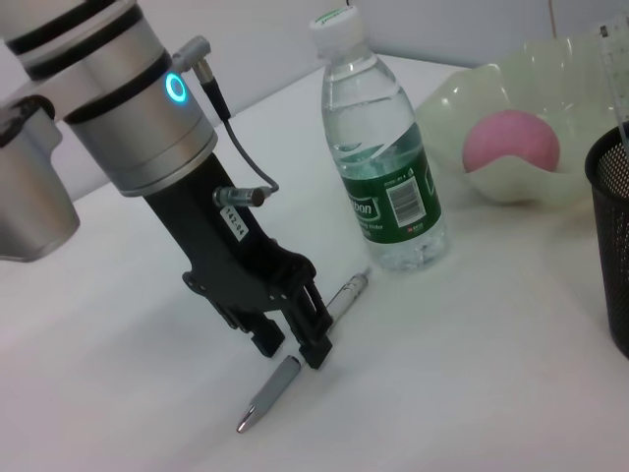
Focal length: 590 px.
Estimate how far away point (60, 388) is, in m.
0.463
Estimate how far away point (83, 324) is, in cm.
53.2
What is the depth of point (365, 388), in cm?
35.4
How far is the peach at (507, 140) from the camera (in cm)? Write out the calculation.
True size ~ 6.5 cm
Endpoints: (465, 141), (558, 140)
Size in pixels = sqrt((558 - 465)**2 + (141 - 140)**2) = 93 px
Depth = focal length * true size / size in pixels = 590 * 6.5 / 93 = 41.2 cm
